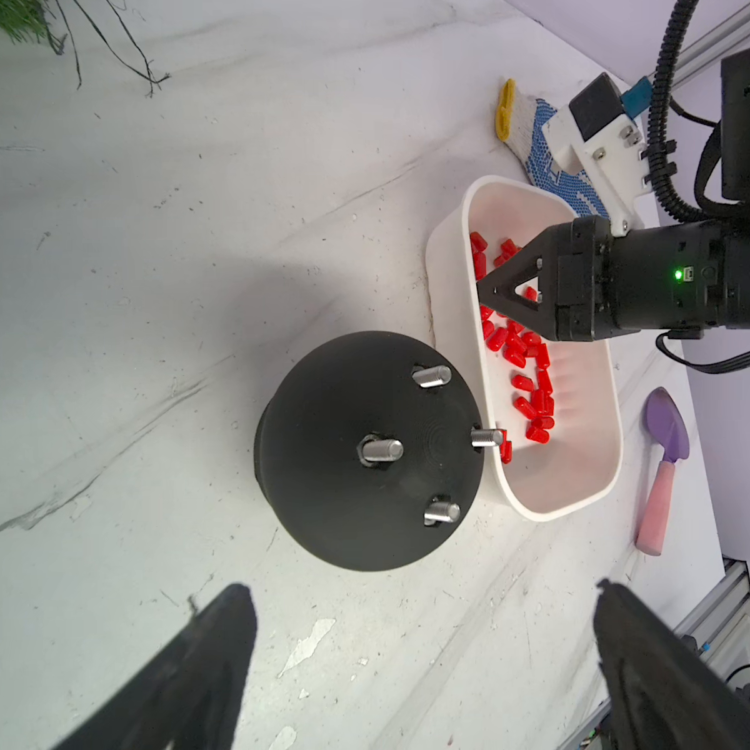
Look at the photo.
How distant is the bare protruding screw at (436, 376) from the gripper fingertips (millimetres)? Digits only.

107

